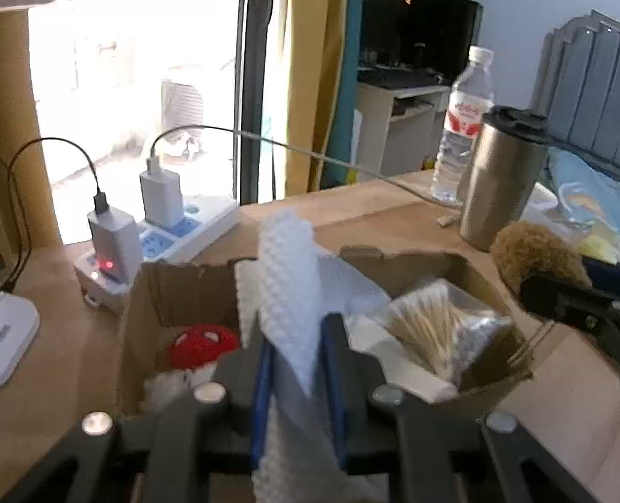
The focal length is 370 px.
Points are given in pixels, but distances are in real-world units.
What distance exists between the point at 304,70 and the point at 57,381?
888mm

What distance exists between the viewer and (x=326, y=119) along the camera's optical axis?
40.70 inches

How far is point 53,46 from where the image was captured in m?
1.334

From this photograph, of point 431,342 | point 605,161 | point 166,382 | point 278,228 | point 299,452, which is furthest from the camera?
point 605,161

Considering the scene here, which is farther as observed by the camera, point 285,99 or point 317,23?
point 285,99

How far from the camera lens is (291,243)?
12.6 cm

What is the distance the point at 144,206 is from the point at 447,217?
0.371m

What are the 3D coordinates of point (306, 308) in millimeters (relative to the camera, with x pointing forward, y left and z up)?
(111, 1, -17)

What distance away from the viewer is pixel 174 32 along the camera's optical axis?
4.661ft

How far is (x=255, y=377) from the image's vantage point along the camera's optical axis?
0.285 ft

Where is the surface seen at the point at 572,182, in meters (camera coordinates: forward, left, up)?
(1.256, -1.120, 0.275)

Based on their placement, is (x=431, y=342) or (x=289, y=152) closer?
(x=431, y=342)

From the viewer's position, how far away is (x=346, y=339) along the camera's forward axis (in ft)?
0.343

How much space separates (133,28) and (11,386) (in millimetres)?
1804

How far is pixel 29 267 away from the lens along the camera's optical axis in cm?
31.4

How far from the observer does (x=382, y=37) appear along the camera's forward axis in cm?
152.5

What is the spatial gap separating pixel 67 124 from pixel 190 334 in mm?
2014

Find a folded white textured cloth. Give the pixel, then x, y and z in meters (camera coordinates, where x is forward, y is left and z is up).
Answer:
[288, 277], at (0.115, 0.007, -0.008)
